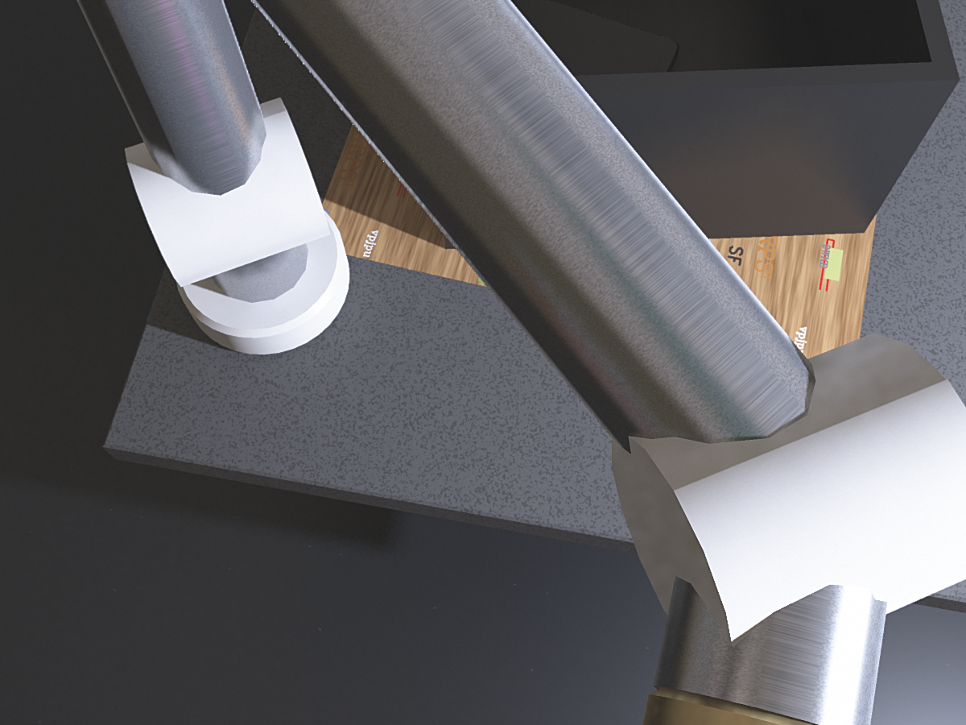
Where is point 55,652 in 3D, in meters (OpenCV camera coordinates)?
(-0.502, 0.340, 1.236)

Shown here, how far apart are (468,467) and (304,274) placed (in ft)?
0.56

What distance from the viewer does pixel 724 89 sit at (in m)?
0.60

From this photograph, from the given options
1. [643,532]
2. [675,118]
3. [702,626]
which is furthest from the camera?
[675,118]

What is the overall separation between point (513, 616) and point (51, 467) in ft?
2.00

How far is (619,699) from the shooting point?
3.960 ft

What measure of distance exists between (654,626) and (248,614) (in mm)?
481

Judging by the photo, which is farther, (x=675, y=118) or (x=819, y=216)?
(x=819, y=216)

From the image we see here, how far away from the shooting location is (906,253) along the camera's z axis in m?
0.75

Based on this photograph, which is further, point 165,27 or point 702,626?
point 165,27

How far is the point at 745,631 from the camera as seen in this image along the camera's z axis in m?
0.31

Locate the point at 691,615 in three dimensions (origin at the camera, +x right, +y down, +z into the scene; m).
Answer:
(0.065, 0.079, 0.329)

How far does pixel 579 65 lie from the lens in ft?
2.63

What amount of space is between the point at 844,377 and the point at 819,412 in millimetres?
18

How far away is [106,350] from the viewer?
1.39 meters

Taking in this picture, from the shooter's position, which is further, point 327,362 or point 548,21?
point 548,21

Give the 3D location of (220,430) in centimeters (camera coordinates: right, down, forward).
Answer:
(-17.5, 4.5, 70.0)

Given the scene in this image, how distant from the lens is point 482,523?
69.4cm

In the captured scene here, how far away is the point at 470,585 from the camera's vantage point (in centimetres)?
126.1

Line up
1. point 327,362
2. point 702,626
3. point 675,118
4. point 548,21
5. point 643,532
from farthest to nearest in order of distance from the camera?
point 548,21 > point 327,362 > point 675,118 > point 643,532 > point 702,626

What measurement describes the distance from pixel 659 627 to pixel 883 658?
25.9 cm

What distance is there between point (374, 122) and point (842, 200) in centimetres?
46.4

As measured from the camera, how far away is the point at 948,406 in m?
0.32
